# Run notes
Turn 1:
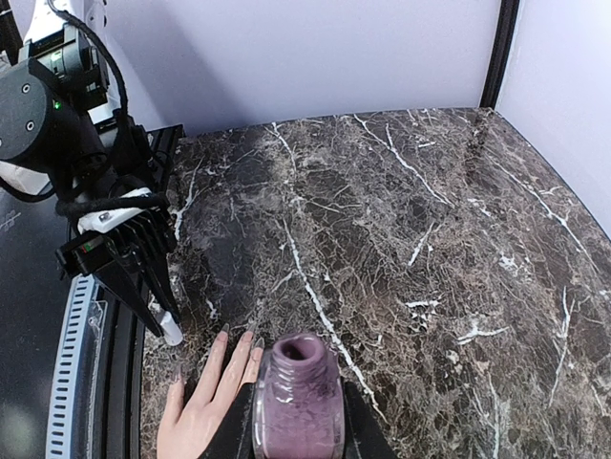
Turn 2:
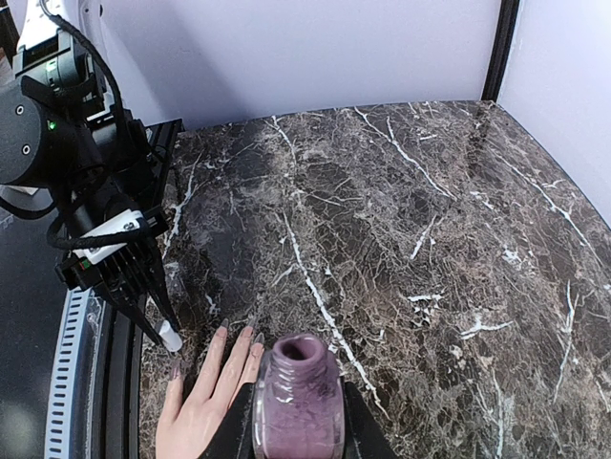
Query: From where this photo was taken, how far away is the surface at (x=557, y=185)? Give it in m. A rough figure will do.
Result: 0.44
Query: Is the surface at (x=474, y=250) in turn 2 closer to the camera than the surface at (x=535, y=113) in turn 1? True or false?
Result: True
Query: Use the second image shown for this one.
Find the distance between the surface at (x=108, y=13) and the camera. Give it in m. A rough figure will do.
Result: 0.43
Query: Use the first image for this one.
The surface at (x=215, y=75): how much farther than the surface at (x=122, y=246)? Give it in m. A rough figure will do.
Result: 0.41
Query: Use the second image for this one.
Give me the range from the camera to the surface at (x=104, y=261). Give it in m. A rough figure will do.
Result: 0.16
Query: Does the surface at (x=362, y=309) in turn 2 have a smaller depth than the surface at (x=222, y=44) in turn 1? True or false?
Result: True
